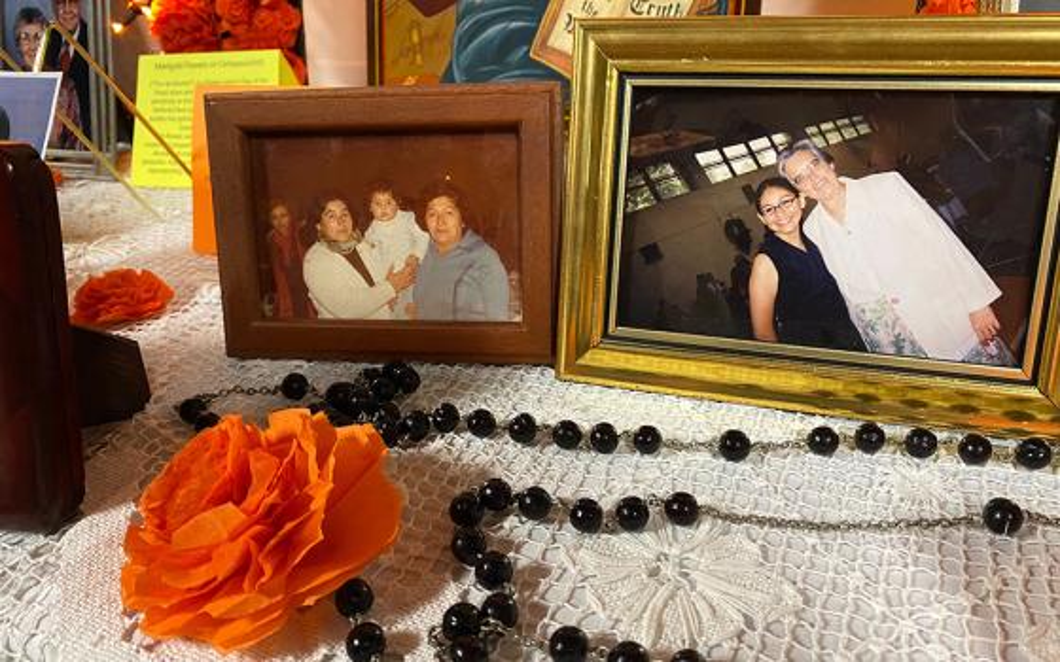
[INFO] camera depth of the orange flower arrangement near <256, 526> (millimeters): 465
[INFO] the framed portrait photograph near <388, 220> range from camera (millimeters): 676
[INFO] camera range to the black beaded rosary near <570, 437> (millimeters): 603
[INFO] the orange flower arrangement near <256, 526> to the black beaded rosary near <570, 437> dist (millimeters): 186
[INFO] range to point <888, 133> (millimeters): 596
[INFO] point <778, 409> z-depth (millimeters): 634
